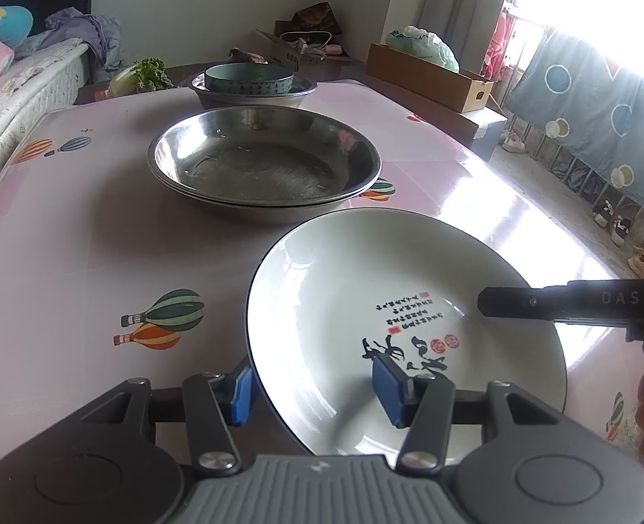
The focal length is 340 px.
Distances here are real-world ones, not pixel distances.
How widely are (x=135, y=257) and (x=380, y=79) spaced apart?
1110 mm

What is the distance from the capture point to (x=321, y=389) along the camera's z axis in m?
0.153

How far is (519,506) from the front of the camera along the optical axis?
40 mm

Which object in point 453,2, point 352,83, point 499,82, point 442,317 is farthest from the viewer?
point 499,82

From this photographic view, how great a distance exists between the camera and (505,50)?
6.730 feet

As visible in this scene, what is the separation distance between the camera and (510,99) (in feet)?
6.943

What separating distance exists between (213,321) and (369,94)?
0.547 m

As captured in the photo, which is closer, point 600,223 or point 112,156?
point 112,156

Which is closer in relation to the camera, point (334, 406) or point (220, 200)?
point (334, 406)

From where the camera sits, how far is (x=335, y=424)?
0.466 feet

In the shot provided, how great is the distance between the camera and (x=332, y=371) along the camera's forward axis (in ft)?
0.532

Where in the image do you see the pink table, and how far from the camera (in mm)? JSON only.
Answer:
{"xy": [63, 252], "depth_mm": 200}

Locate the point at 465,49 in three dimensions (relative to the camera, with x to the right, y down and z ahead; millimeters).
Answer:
(665, -994, 1266)

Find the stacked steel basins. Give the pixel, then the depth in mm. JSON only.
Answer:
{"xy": [265, 162], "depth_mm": 312}

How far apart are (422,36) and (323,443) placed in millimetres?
1274

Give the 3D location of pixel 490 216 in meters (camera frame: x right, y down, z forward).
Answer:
(0.176, -0.049, 0.327)

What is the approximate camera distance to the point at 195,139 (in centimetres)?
29.6

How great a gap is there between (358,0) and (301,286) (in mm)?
1831

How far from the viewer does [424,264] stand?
0.713 feet
